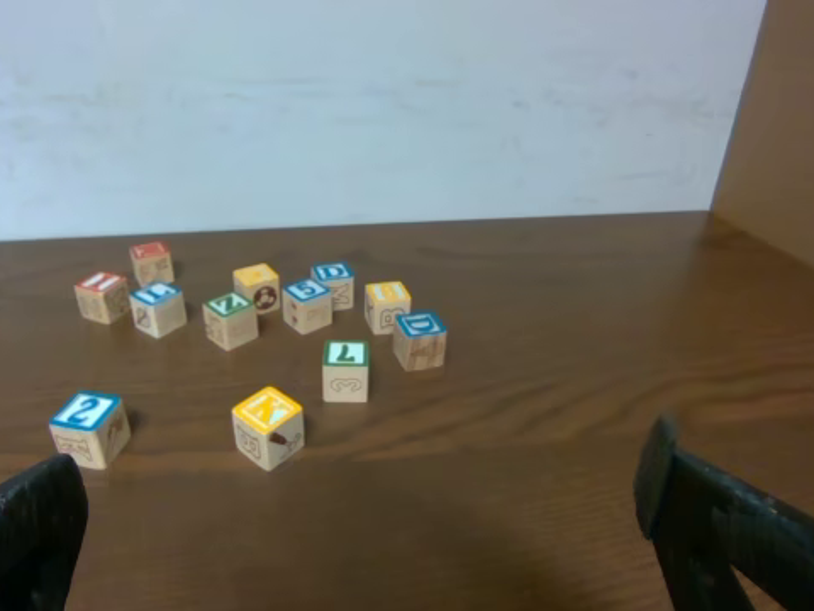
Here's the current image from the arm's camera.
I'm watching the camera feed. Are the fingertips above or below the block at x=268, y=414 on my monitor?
Below
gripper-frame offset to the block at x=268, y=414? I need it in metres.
Left: 0.051 m, then down: 0.117 m, then forward: 0.187 m
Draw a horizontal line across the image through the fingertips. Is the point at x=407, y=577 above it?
No
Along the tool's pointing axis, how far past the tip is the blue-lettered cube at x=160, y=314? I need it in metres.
Roughly 0.308 m
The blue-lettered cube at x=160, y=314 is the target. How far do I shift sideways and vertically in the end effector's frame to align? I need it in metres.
Left: 0.152 m, then down: 0.112 m
